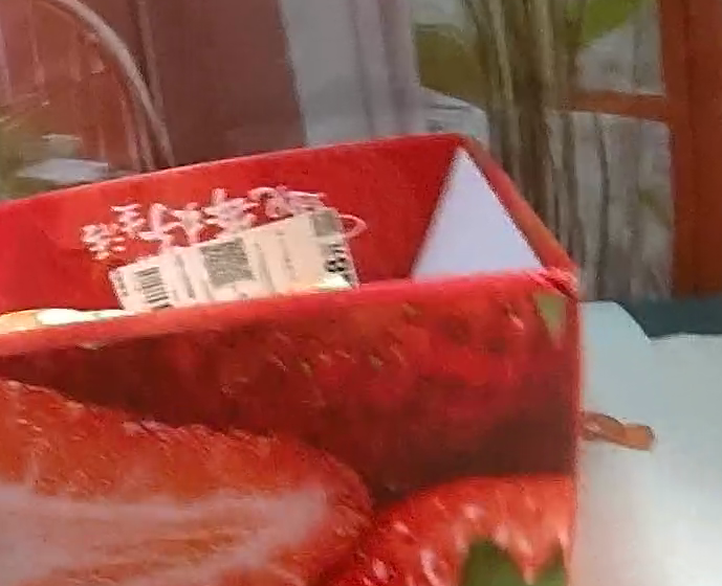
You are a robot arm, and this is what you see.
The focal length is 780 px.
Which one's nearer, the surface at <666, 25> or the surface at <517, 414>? Between the surface at <666, 25> and the surface at <517, 414>, the one more in the foreground is the surface at <517, 414>.
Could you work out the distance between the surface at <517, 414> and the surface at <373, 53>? Straight-line distance, the surface at <517, 414> to the surface at <373, 53>: 17.9 inches.
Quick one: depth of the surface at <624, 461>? The camera is separated from the surface at <624, 461> by 13.7 inches.
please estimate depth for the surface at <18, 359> The z-distance from the camera to the surface at <18, 359> is 8.2 inches.
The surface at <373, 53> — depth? The estimated depth of the surface at <373, 53> from the camera is 24.0 inches.
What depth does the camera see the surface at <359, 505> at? The surface at <359, 505> is at a depth of 8.9 inches.
